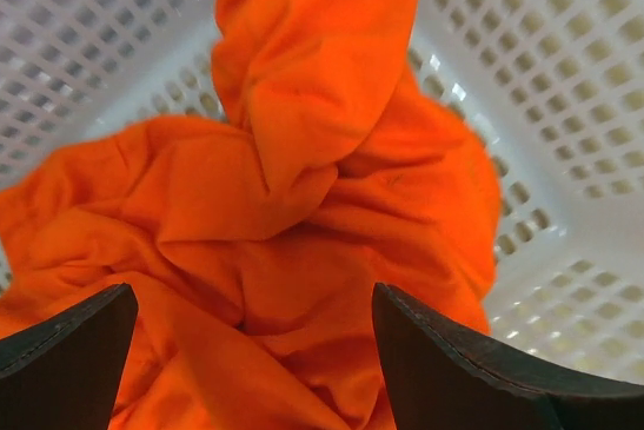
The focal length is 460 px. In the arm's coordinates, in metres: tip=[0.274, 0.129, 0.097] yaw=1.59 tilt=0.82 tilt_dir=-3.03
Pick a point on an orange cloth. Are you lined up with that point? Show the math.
Orange cloth: at (252, 230)
Spot straight below the gripper: (264, 277)
Gap right in the image ≈ -0.004 m
Gap up in the image ≈ 0.019 m
Image right, in the arm's axes = (cos(yaw), sin(yaw)) = (cos(1.59), sin(1.59)) = (-0.019, 1.000)
Image up, in the arm's axes = (-sin(yaw), cos(yaw)) = (-1.000, -0.019)
Move = gap right · image right + gap up · image up = -0.004 · (-0.019, 1.000) + 0.019 · (-1.000, -0.019) = (-0.019, -0.004) m
Target = tip + move = (0.274, 0.129) + (-0.019, -0.004) = (0.255, 0.125) m
Length of the move = √((-0.019)² + (-0.004)²) = 0.019 m
Lined up (within 0.02 m)? 0.019 < 0.02, so yes
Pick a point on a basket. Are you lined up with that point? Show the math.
Basket: at (17, 48)
Spot straight below the gripper: (264, 277)
Gap right in the image ≈ -0.090 m
Gap up in the image ≈ 0.088 m
Image right, in the arm's axes = (cos(yaw), sin(yaw)) = (cos(1.59), sin(1.59)) = (-0.019, 1.000)
Image up, in the arm's axes = (-sin(yaw), cos(yaw)) = (-1.000, -0.019)
Move = gap right · image right + gap up · image up = -0.090 · (-0.019, 1.000) + 0.088 · (-1.000, -0.019) = (-0.086, -0.092) m
Target = tip + move = (0.274, 0.129) + (-0.086, -0.092) = (0.188, 0.037) m
Length of the move = √((-0.086)² + (-0.092)²) = 0.126 m
Lined up (within 0.02 m)? 0.126 ≥ 0.02, so no
